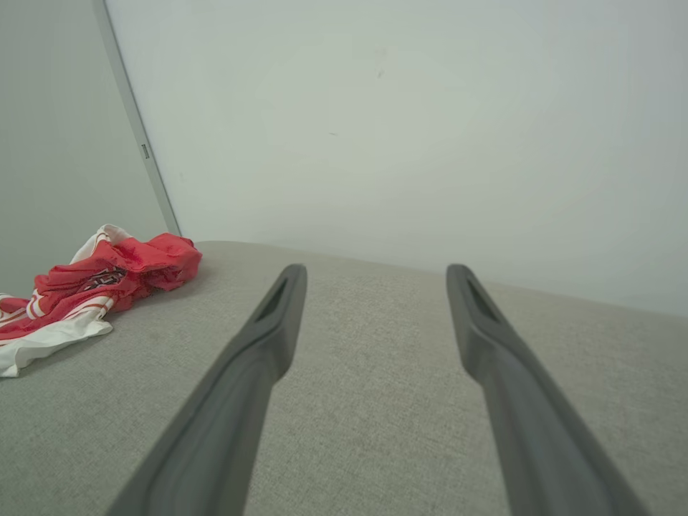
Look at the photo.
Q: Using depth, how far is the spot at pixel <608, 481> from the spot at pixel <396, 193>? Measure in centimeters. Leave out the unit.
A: 61.5
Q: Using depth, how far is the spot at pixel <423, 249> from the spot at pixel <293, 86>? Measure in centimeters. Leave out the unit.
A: 39.7
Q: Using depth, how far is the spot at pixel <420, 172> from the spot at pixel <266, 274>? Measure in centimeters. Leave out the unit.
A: 30.9
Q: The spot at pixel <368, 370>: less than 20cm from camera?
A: No
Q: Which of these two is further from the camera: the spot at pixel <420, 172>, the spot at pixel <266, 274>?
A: spot at pixel <420, 172>
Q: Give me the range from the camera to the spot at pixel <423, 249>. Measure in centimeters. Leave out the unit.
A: 65.9
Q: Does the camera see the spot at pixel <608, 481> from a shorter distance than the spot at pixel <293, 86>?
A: Yes
